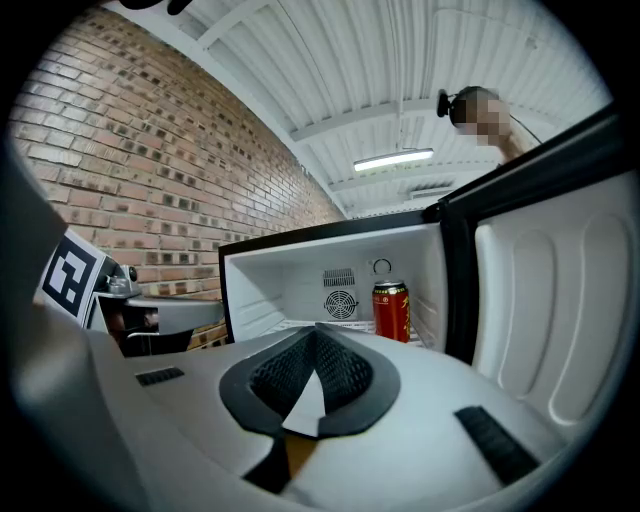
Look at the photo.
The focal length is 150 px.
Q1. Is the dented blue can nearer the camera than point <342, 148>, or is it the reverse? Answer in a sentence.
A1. I'd need a view that shows the dented blue can, and this one doesn't.

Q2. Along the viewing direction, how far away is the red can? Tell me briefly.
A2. Roughly 229 millimeters from the viewpoint.

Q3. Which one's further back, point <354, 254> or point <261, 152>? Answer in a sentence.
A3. Point <261, 152> sits farther back.

